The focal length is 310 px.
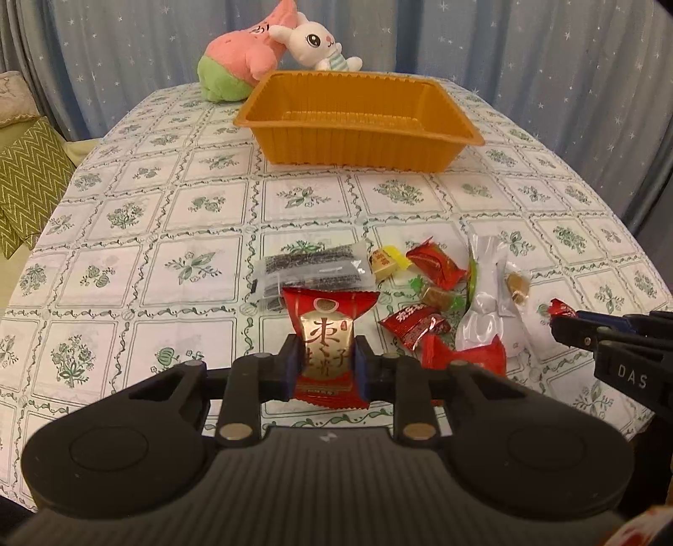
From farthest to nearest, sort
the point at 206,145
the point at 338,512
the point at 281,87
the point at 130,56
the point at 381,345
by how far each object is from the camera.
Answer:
the point at 130,56, the point at 281,87, the point at 206,145, the point at 381,345, the point at 338,512

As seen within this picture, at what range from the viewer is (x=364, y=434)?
0.06m

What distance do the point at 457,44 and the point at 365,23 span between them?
10.50 inches

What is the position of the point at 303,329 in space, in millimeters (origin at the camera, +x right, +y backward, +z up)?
(-11, -139, -28)

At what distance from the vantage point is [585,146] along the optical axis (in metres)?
0.81

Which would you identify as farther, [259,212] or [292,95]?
[292,95]

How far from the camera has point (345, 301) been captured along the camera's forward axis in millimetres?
145

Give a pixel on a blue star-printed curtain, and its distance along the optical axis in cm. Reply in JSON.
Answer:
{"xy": [483, 38], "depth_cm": 63.3}

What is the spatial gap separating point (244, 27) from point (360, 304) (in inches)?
37.69

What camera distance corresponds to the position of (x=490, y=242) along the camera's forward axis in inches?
9.72

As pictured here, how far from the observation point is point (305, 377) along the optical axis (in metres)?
0.14

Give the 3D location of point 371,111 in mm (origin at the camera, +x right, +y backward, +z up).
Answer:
(68, -446, 242)

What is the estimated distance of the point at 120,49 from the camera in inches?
27.14

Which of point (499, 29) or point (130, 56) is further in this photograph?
point (130, 56)

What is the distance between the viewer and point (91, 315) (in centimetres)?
20.5

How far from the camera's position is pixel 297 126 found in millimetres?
285

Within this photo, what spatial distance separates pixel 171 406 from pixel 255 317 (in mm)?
152

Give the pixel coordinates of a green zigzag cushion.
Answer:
[25, 185]

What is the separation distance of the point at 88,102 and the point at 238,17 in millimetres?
705
